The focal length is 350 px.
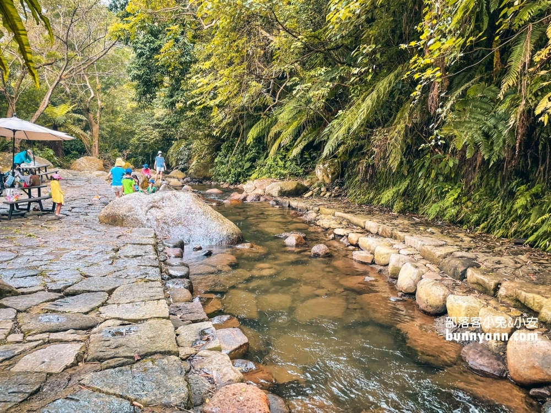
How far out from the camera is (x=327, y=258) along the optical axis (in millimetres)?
5523

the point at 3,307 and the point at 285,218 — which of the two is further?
the point at 285,218

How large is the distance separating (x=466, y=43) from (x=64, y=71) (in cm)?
1542

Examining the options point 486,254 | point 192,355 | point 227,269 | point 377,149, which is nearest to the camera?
point 192,355

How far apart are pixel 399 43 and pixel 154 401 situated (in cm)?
690

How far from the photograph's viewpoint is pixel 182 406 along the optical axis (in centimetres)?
180

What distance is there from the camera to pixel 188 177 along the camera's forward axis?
16.6 m

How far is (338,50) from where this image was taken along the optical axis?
8031mm

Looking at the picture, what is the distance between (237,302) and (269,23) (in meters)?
6.42

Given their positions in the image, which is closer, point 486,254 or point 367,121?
point 486,254

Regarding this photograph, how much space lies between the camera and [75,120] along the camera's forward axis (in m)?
22.7

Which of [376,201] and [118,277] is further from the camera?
[376,201]

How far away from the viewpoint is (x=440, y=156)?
560cm

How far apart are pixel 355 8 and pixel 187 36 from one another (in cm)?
798

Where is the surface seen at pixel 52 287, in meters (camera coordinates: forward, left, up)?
(3.15, 2.00, -0.73)

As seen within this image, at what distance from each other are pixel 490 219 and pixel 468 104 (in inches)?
62.5

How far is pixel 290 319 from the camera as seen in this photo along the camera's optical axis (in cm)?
374

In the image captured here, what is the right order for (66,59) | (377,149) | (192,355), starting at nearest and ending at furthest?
(192,355) → (377,149) → (66,59)

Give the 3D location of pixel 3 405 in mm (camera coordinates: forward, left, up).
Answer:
(1665, 1288, -939)

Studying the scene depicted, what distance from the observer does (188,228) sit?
637 cm

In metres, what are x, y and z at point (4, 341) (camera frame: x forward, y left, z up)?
(2.25, 1.73, -0.86)

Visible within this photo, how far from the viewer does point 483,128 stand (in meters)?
4.29

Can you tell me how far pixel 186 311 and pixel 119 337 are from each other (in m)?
1.06
